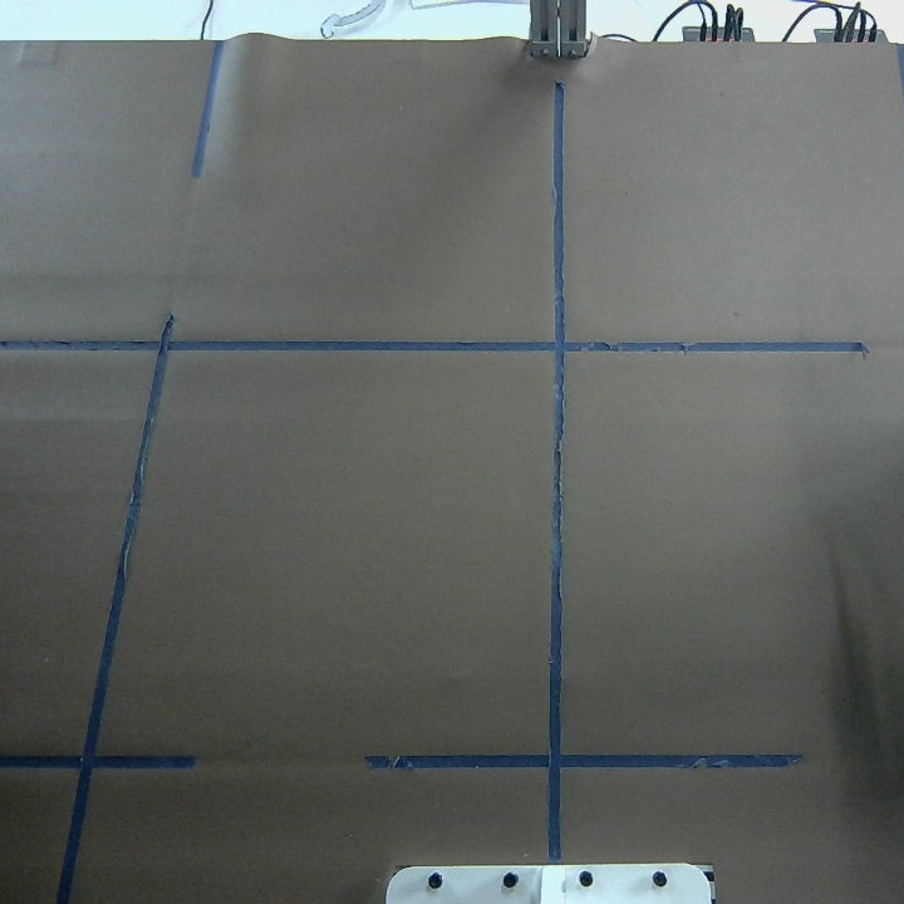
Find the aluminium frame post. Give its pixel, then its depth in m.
(558, 30), 0.992 m
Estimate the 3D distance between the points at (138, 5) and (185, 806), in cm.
105.4
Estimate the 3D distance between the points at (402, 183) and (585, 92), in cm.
24.1
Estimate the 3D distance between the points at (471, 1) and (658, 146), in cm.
42.3
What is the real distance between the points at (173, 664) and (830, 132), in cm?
87.4
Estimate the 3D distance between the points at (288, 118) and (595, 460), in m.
0.535
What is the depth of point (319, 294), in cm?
92.1
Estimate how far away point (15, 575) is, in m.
0.809
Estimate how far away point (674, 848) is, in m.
0.734
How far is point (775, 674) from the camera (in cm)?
78.6
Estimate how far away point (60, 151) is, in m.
0.978
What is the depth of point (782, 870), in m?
0.728
